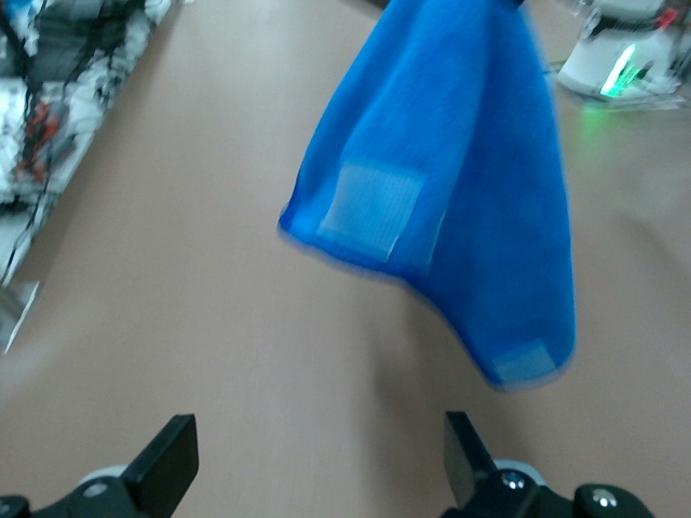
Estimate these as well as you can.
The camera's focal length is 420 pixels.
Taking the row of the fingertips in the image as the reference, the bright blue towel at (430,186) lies above it.
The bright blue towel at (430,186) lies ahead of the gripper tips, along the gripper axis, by 4.7 centimeters.
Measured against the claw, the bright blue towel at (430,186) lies right.
